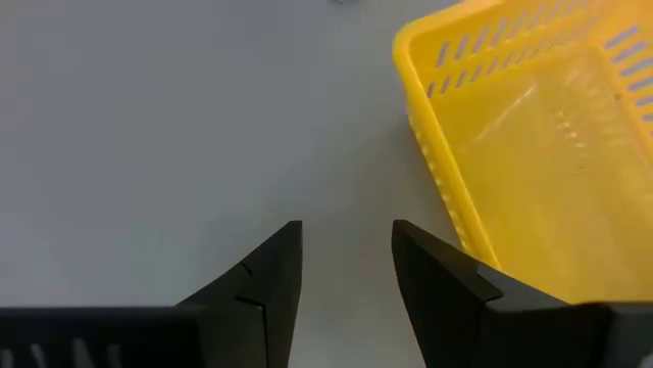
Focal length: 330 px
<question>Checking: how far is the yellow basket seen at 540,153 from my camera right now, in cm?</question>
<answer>About 15.7 cm.</answer>
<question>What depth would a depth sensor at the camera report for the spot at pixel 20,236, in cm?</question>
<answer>About 16.9 cm.</answer>
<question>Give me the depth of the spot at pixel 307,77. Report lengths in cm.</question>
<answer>About 16.9 cm.</answer>
